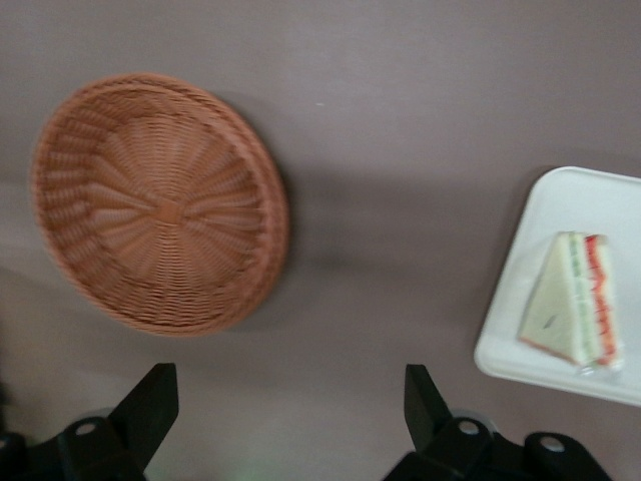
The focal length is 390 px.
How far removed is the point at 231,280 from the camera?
18.70 inches

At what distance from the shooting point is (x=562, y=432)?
20.30 inches

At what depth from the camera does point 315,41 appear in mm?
400

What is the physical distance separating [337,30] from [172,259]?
1.062 feet

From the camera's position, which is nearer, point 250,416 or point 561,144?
point 561,144

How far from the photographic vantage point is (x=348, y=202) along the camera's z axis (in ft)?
1.475

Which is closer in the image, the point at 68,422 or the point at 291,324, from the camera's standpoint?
the point at 291,324

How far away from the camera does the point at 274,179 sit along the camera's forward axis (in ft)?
1.289

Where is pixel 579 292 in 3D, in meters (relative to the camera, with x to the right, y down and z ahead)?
(0.261, 0.047, 0.393)

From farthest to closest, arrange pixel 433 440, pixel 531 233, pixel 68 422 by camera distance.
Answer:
pixel 68 422 → pixel 531 233 → pixel 433 440

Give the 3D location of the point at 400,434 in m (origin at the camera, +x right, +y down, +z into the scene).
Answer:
(0.108, 0.266, 0.546)

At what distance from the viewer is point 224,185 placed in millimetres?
446

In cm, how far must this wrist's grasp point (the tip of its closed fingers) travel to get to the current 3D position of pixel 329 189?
30.7

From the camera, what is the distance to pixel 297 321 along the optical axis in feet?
1.659

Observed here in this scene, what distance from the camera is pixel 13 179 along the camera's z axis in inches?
19.15

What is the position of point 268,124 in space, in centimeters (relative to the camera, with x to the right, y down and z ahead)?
(-6.0, -13.4, 43.1)

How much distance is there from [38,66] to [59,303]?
0.304m

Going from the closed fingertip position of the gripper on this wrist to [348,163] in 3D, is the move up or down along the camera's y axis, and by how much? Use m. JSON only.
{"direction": "up", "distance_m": 0.144}

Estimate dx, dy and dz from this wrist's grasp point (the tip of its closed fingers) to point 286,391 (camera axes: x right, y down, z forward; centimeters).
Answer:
(-3.9, 15.2, 38.0)

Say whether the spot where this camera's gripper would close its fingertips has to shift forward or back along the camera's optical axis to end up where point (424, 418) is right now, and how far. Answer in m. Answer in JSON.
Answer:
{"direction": "back", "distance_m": 0.045}

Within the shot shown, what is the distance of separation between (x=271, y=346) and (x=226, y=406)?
12.9 centimetres

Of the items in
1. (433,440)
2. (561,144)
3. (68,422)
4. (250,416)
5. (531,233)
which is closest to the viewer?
(433,440)

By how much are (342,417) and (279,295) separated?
0.204 m

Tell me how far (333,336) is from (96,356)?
34.9 cm

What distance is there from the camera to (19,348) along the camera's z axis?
1.877ft

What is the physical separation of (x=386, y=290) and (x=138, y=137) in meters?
0.340

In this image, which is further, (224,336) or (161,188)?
(224,336)
